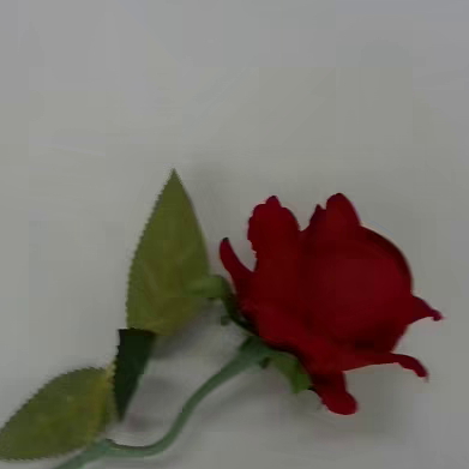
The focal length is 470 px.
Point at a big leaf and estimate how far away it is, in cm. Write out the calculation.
Location: (71, 410)
Edges: (33, 397), (79, 448)
Size in pixels = sqrt((79 - 33)^2 + (448 - 397)^2) = 69 px
Physical size ≈ 3.1 cm
Distance = focal length * physical size / size in pixels = 470 * 3.1 / 69 = 21.1 cm
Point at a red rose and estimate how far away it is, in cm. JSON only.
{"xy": [336, 293], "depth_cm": 16.1}
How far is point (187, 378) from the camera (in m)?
0.219
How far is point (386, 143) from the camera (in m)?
0.247
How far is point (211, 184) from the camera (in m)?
0.234
